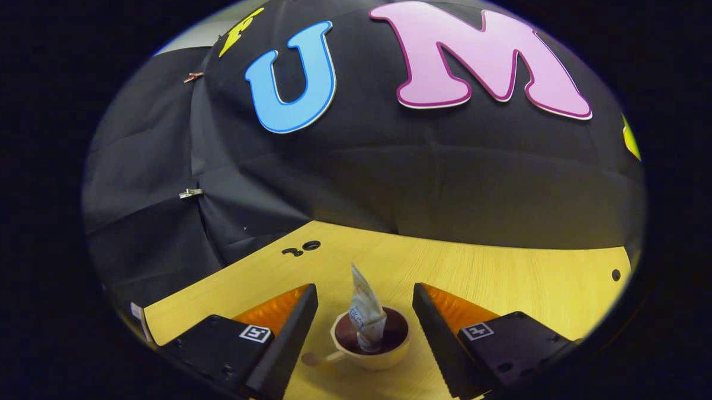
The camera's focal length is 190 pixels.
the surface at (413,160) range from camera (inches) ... 13.3
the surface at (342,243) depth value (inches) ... 19.2
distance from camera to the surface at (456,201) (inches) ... 13.5
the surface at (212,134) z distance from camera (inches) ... 18.7
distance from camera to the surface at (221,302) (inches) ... 11.4
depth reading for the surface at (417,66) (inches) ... 8.7
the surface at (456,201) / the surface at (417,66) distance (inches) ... 11.5
